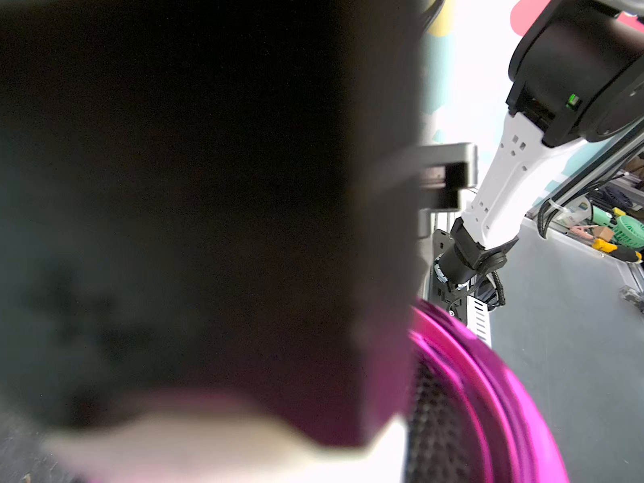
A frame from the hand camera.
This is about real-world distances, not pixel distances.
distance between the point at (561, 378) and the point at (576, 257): 34.7 cm
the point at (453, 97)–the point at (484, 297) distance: 41.4 cm
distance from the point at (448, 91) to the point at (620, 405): 62.8 cm
